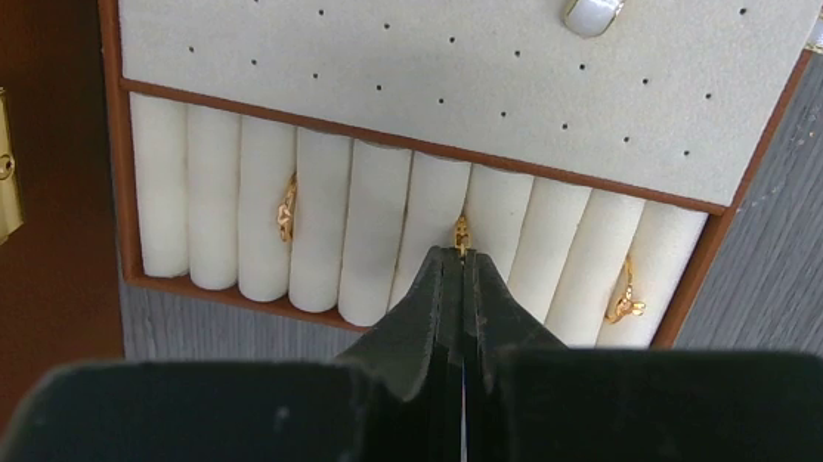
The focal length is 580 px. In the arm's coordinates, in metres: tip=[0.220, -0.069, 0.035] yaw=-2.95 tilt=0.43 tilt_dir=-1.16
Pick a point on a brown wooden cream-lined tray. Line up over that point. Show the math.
Brown wooden cream-lined tray: at (120, 86)
Going straight down, the gripper lands at: (462, 250)
Gap right in the picture ≈ -0.080 m
Gap up in the picture ≈ 0.043 m
Picture right, in the arm's axes = (cos(yaw), sin(yaw)) = (cos(-2.95), sin(-2.95)) = (-0.982, -0.190)
Picture up, in the arm's axes = (-sin(yaw), cos(yaw)) = (0.190, -0.982)
Move = gap right × picture right + gap up × picture up = -0.080 × (-0.982, -0.190) + 0.043 × (0.190, -0.982) = (0.087, -0.027) m
New position = tip + move = (0.220, -0.069) + (0.087, -0.027) = (0.307, -0.096) m
Length of the move = √(0.087² + (-0.027)²) = 0.091 m
Lined up before moving (within 0.02 m)? 0.091 ≥ 0.02, so no
